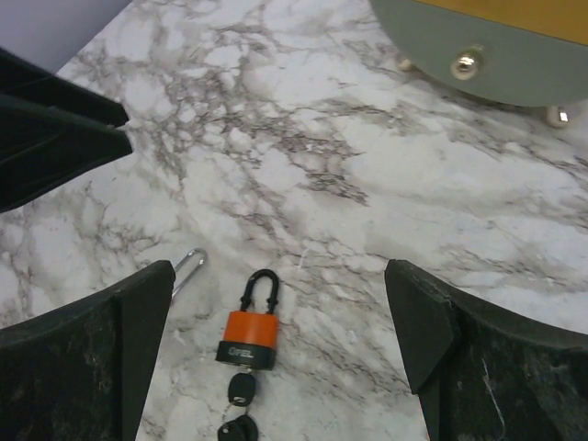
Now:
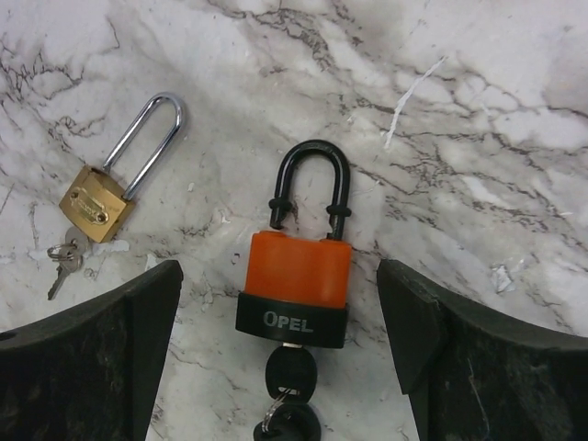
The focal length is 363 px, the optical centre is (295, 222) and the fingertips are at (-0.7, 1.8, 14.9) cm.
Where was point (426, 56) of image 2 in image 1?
[315, 233]
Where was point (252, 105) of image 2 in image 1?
[237, 254]
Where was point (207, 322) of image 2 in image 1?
[200, 369]
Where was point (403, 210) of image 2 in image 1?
[305, 302]
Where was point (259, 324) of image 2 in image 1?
[226, 354]
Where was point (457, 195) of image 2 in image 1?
[329, 294]
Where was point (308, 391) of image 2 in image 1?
[250, 399]
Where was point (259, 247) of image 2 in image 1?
[232, 317]
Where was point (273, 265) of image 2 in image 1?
[238, 325]
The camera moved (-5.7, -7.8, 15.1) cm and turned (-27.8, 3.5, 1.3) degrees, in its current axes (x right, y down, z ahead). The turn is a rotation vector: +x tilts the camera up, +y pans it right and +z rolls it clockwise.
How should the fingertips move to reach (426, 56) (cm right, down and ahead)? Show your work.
In image 1: (315, 233)
Lens distortion: small
Without the rotation = (315, 233) rotated by (27.8, -3.5, -1.3) degrees = (291, 44)
Shift in x = 291 - 426 = -135 px
Pixels from centre = 291 - 295 = -4 px
Depth = (focal length × move right - pixels from centre × move ahead) / shift = (363 × (-5.7) - (-4) × 15.1) / (-135) = (-2069.1 - (-60.4)) / (-135) = -2008.7 / (-135) = 14.9 cm
Right of the camera = (x - centre x) × depth / focal length = (426 - 295) × 14.9 / 363 = 5.4 cm
Down from the camera = (y - centre y) × depth / focal length = (56 - 222) × 14.9 / 363 = -6.8 cm
Offset = (right, down, depth) - fingertips = (5.4, -6.8, 14.9) - (-0.7, 1.8, 14.9) = (6.1, -8.6, 0.0) cm
If I closed now, would that point be between the fingertips? no
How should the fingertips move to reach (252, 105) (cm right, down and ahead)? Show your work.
In image 1: (237, 254)
Lens distortion: small
Without the rotation = (237, 254) rotated by (27.8, -3.5, -1.3) degrees = (207, 71)
Shift in x = 207 - 252 = -45 px
Pixels from centre = 207 - 295 = -88 px
Depth = (focal length × move right - pixels from centre × move ahead) / shift = (363 × (-5.7) - (-88) × 15.1) / (-45) = (-2069.1 - (-1328.8)) / (-45) = -740.3 / (-45) = 16.5 cm
Right of the camera = (x - centre x) × depth / focal length = (252 - 295) × 16.5 / 363 = -2.0 cm
Down from the camera = (y - centre y) × depth / focal length = (105 - 222) × 16.5 / 363 = -5.3 cm
Offset = (right, down, depth) - fingertips = (-2.0, -5.3, 16.5) - (-0.7, 1.8, 14.9) = (-1.3, -7.1, 1.6) cm
If I closed now, would that point be between the fingertips? no
